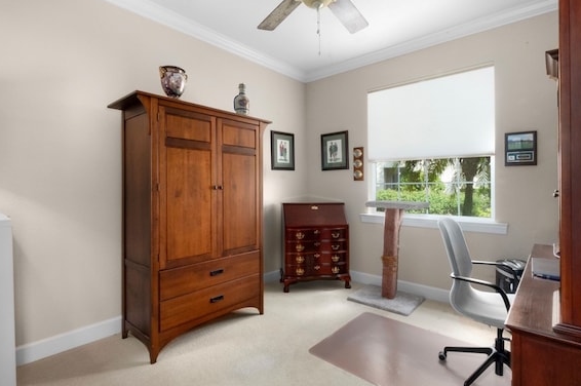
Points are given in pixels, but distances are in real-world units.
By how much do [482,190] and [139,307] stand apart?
341cm

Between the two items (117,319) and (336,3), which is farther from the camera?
(117,319)

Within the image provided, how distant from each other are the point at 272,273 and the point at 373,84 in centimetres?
278

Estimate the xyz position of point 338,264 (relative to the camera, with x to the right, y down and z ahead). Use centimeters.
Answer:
(59, 88, 362)

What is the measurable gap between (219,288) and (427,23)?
3274 millimetres

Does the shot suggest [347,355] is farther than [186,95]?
No

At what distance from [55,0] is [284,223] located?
9.27 ft

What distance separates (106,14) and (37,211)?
5.55 ft

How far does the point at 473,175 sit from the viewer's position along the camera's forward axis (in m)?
3.08

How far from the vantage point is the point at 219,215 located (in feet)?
8.55

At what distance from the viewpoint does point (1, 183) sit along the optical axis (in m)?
2.09

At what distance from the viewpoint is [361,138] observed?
150 inches

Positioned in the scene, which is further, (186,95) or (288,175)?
(288,175)

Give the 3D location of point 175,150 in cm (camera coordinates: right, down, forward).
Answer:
(-89, -33, 231)

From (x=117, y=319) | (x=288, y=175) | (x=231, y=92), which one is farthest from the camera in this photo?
(x=288, y=175)

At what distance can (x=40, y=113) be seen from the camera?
223cm

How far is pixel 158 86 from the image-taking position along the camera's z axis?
9.37 feet

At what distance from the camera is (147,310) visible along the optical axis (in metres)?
2.26

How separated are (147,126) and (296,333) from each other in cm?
207

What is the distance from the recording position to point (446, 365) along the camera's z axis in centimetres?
205

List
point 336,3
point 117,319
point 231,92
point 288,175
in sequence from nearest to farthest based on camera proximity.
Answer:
point 336,3 < point 117,319 < point 231,92 < point 288,175

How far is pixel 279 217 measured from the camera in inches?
160

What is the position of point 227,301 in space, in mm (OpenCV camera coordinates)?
(-564, 976, 2668)
